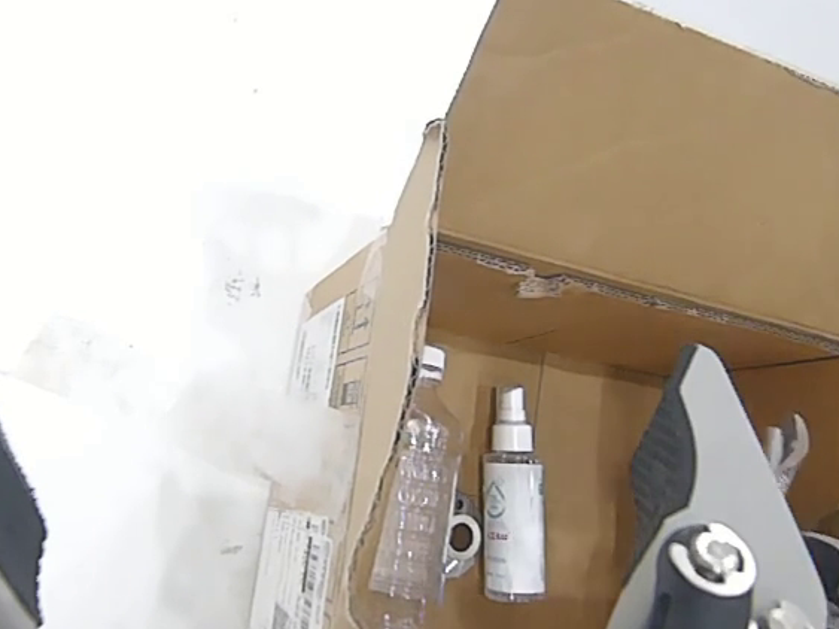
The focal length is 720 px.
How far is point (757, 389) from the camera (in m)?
0.464
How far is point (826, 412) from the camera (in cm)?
41.5
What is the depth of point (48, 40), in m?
0.458
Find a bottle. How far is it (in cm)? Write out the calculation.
Location: (514, 476)
Opposite edges: (510, 388), (515, 601)
Span in pixels = √((515 - 510)² + (601 - 388)²) = 213 px
Real span ≈ 13.7 cm
Distance from the camera = focal length × real span / span in pixels = 720 × 13.7 / 213 = 46.3 cm
